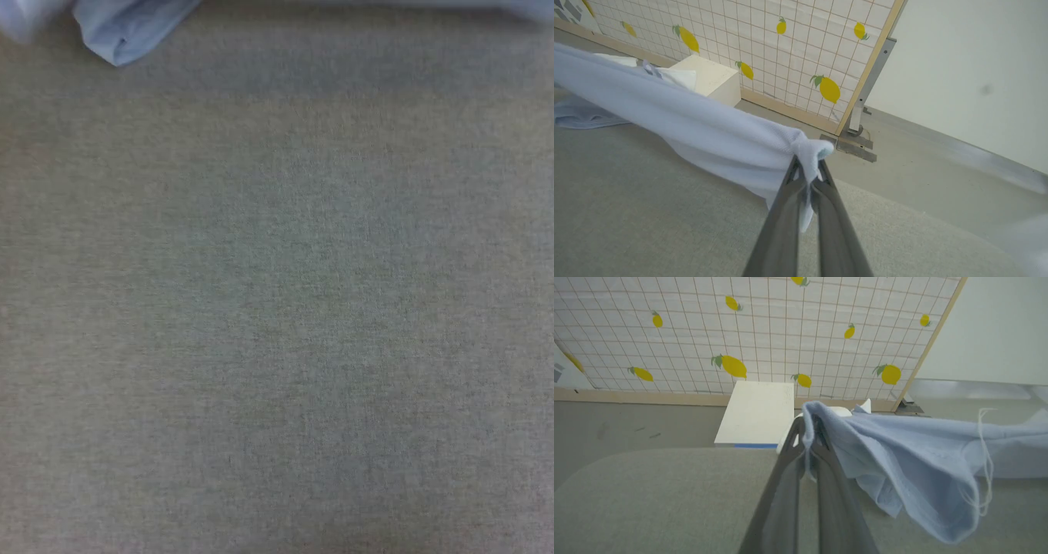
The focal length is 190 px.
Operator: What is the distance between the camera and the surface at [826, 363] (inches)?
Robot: Somewhere near 27.5 inches.
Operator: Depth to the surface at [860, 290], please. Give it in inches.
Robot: Roughly 21.2 inches from the viewpoint.
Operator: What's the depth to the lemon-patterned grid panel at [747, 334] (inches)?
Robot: The depth is 24.1 inches.
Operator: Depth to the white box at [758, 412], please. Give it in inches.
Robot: I'd estimate 24.8 inches.
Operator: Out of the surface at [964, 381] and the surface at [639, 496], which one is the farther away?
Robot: I'd go with the surface at [964, 381].
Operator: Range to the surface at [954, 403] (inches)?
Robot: I'd estimate 38.9 inches.
